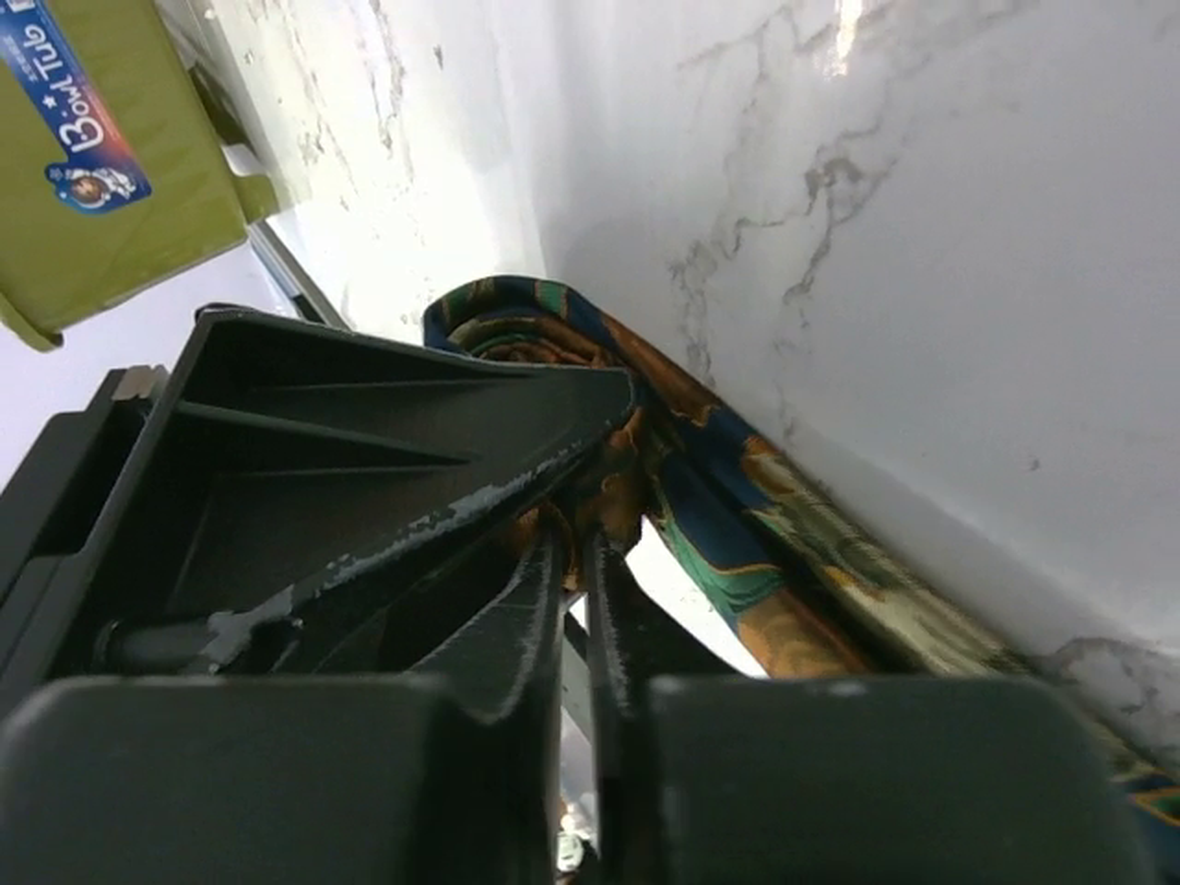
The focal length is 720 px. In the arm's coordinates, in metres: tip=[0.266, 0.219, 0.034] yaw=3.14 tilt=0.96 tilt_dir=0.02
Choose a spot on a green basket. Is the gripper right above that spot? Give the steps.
Green basket: pixel (70, 262)
Going straight down, the gripper lands at: (641, 505)
Gap right in the image ~ -0.383 m
Gap up in the image ~ -0.122 m (as if seen from straight overhead; perspective puts the point's pixel above the landing spot)
Image right, in the arm's axes = (cos(yaw), sin(yaw)) = (cos(3.14), sin(3.14)) = (-1.000, 0.002)
Image up, in the arm's axes = (-sin(yaw), cos(yaw)) = (-0.002, -1.000)
Move = gap right * image right + gap up * image up = -0.383 * (-1.000, 0.002) + (-0.122) * (-0.002, -1.000) = (0.383, 0.121) m
New position = tip + move = (0.266, 0.219) + (0.383, 0.121) = (0.649, 0.340) m
Length of the move = sqrt(0.383**2 + 0.121**2) = 0.402 m
Lined up (within 0.02 m)? 0.402 >= 0.02, so no
